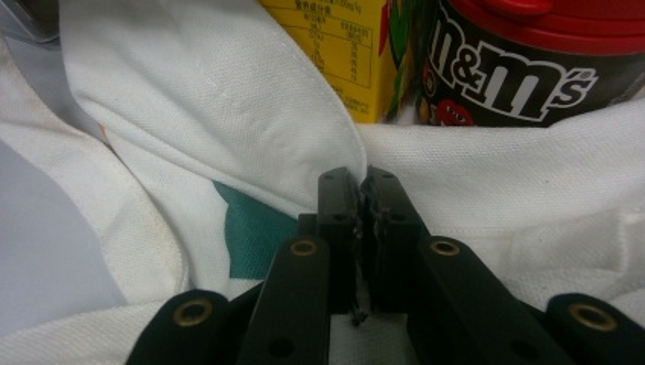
does the camera sit more than 4 cm from the carton located at (343, 52)

Yes

does the camera sit more than 4.9 cm from pixel (365, 228)

Yes

does the camera sit more than 20 cm from pixel (327, 193)

No

does the camera sit more than 7.9 cm from pixel (169, 140)

Yes

does the camera sit more than 20 cm from the tub located at (524, 69)

No

does the camera sit more than 15 cm from pixel (482, 143)

No

Estimate how far from the lens pixel (43, 23) is. Report lengths in centimeters. Digits only.

19.3

